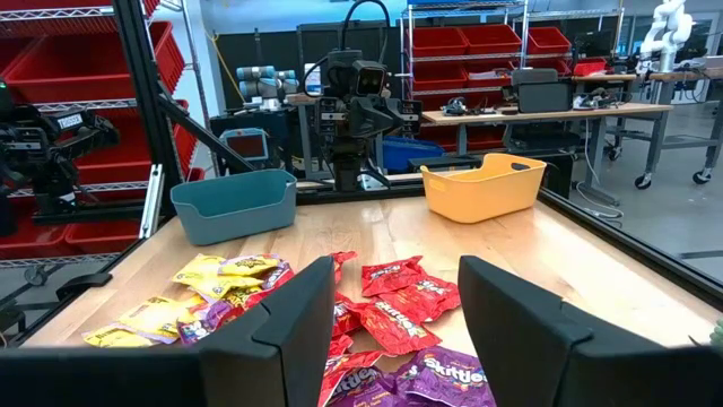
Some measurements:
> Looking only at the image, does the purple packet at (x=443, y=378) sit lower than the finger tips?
Yes.
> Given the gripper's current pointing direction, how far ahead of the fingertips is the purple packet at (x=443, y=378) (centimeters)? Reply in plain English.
Projected onto the approach axis, the distance from the fingertips to the purple packet at (x=443, y=378) comes to 12.5 centimetres.
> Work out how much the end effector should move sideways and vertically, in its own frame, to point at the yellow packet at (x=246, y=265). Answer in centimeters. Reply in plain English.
To line the gripper up with the yellow packet at (x=246, y=265) in its own frame, it should move 16.3 centimetres left and 18.4 centimetres down.
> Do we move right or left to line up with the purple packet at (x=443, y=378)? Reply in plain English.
Relative to the gripper, the purple packet at (x=443, y=378) is on the right.
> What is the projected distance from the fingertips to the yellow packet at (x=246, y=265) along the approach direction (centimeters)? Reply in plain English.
Measured along the approach axis, the fingertips are short of the yellow packet at (x=246, y=265) by 32.2 centimetres.
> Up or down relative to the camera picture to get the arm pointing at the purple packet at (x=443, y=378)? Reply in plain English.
To point straight at the purple packet at (x=443, y=378), the robot's hand shifts in its camera picture down.
